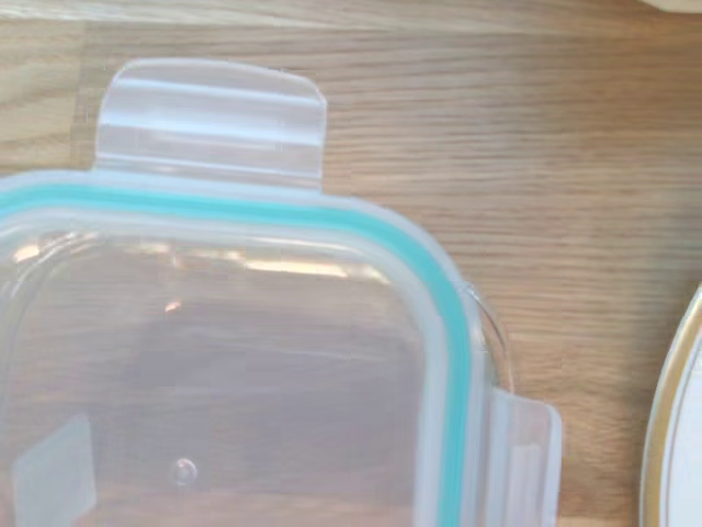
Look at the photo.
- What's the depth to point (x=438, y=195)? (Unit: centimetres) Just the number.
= 21.4
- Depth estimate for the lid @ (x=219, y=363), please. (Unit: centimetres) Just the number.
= 20.8
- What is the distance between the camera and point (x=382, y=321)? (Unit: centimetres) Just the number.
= 20.9
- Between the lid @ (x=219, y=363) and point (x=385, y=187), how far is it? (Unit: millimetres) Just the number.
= 78
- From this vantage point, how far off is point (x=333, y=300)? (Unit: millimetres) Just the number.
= 209
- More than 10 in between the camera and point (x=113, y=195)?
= No
